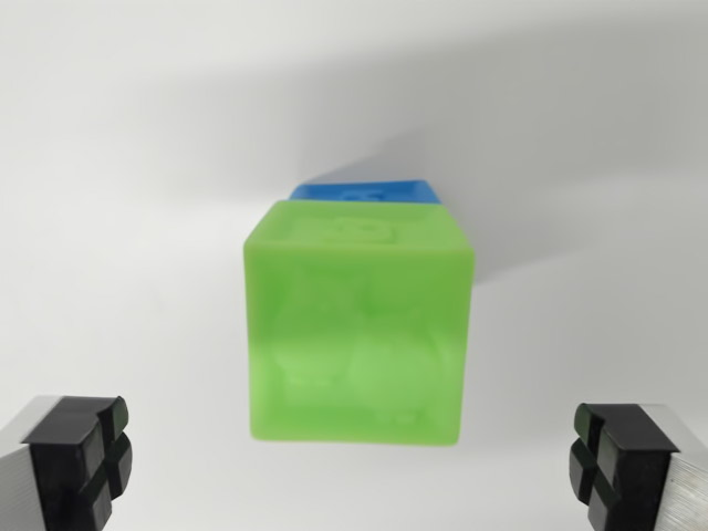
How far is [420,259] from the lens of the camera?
0.13 m

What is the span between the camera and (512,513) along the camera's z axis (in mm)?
275

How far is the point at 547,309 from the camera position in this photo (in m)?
0.24

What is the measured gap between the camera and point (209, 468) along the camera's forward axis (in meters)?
0.27

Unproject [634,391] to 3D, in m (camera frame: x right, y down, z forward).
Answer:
(0.123, 0.056, 0.255)

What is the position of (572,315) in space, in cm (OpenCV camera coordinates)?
(9.1, 2.1, 24.4)

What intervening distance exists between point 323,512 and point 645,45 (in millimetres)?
247

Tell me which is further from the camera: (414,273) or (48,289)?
(48,289)

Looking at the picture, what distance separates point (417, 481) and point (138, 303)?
15.3cm

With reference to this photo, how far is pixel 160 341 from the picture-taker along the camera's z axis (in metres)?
0.25

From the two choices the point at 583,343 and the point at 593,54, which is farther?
the point at 583,343

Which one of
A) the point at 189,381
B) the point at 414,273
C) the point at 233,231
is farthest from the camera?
the point at 189,381

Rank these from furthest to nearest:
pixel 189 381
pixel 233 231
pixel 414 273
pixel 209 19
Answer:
pixel 189 381 > pixel 233 231 > pixel 209 19 > pixel 414 273

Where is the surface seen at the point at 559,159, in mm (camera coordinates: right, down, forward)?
(79, -43, 225)

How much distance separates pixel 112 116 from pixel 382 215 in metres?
0.13

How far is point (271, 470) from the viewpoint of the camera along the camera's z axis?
0.880 ft

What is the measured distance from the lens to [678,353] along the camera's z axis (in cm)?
24.9

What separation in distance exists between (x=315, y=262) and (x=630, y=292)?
0.17 metres

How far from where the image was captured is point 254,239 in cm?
13.4

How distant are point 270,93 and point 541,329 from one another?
5.95 inches

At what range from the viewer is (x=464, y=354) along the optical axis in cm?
13.8

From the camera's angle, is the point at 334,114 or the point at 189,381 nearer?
the point at 334,114

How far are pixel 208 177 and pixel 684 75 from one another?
0.622 feet
